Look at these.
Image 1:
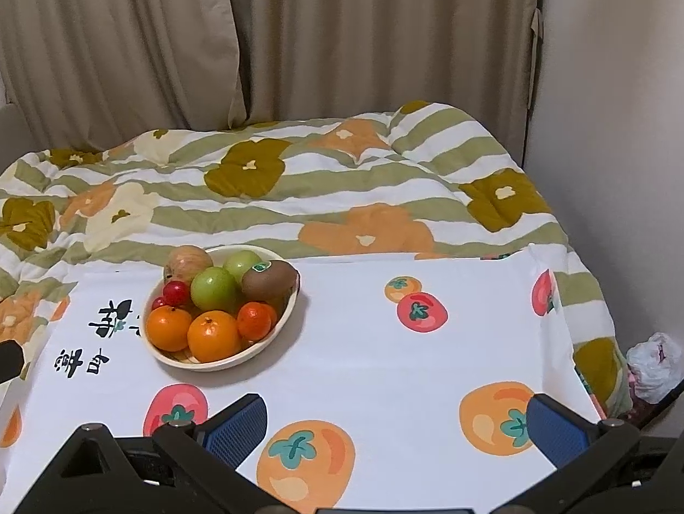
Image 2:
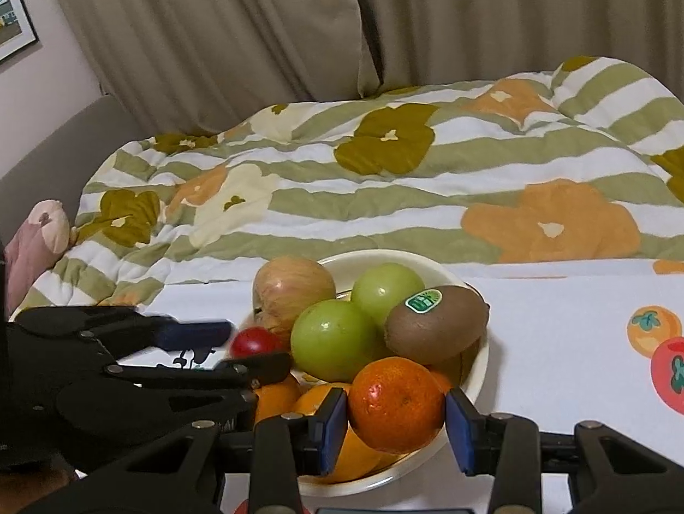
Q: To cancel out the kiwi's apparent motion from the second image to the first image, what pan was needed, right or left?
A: left
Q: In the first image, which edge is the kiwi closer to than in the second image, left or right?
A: left
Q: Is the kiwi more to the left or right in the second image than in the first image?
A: right
